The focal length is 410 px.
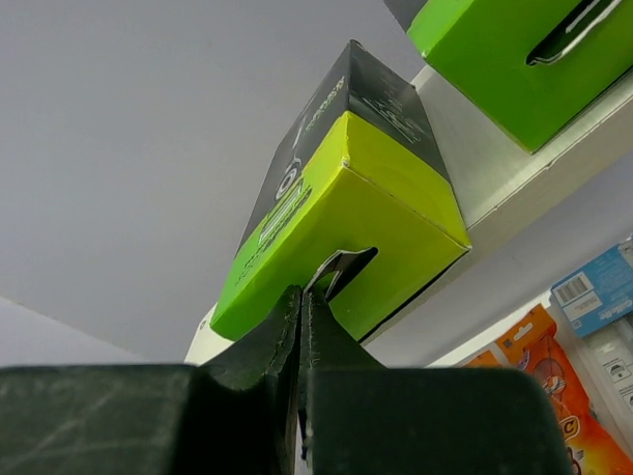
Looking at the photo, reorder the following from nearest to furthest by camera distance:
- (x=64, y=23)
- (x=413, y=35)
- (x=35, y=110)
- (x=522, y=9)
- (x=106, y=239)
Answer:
(x=522, y=9)
(x=413, y=35)
(x=64, y=23)
(x=35, y=110)
(x=106, y=239)

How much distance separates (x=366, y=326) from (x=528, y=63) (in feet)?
0.35

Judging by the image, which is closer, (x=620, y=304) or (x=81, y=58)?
(x=620, y=304)

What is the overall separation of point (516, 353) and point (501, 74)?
1.184ft

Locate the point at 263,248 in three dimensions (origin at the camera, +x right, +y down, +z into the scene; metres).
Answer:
(-0.021, 0.004, 0.162)

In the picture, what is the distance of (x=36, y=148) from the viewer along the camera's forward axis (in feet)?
1.50

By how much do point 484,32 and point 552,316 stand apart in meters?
0.35

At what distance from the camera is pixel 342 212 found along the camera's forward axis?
0.431 ft

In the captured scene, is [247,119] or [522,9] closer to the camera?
[522,9]

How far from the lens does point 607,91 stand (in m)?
0.13

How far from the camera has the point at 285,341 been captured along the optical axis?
9.2cm

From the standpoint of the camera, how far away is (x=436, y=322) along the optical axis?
0.57 m

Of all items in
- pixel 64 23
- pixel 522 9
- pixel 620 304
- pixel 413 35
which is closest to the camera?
pixel 522 9

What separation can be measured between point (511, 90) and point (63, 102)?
1.462ft

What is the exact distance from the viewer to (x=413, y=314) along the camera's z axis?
57.2cm

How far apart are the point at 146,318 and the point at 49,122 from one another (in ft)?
0.97

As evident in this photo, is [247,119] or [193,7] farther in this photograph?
[247,119]

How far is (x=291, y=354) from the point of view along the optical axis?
89 mm

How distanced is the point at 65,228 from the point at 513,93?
54.3cm

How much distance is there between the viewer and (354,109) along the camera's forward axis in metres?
0.17

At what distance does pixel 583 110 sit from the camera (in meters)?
0.14

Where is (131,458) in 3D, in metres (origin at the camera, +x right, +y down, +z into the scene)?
(-0.014, 0.016, 0.030)

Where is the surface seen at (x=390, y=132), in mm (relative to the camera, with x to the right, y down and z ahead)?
(31, -44, 171)
